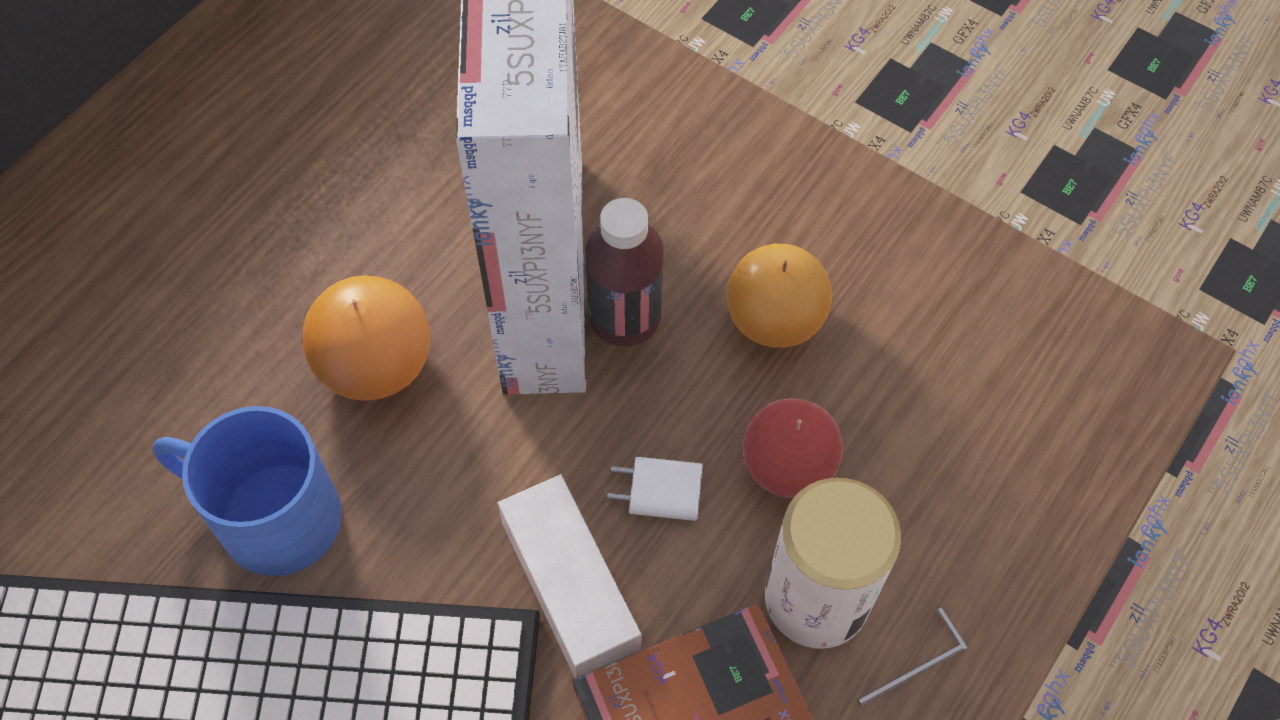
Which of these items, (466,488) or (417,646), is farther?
(466,488)

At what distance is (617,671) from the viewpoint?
0.82 meters

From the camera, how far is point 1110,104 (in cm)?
215.7

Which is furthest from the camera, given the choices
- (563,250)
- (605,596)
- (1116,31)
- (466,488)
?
(1116,31)

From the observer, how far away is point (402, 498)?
89.6cm

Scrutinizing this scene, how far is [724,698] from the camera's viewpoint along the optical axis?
0.81m

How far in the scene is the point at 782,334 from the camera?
2.984 ft

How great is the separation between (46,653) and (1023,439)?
2.091ft

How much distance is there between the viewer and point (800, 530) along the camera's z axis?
75.7cm

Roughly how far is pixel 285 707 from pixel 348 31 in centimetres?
54.1

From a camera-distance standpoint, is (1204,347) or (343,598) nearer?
(343,598)

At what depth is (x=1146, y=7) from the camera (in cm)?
225.4

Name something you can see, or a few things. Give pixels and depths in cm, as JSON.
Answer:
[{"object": "block", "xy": [569, 577], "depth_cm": 83.1}, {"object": "hex key", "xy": [923, 666], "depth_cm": 84.1}]

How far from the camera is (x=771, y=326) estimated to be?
2.970 ft

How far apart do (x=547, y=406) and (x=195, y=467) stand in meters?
0.23

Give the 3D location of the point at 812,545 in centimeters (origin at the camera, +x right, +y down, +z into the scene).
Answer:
(9.5, 10.2, 75.3)

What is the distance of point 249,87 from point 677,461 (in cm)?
45.8

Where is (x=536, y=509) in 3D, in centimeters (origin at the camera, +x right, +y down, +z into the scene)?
(-6.5, 9.3, 85.2)
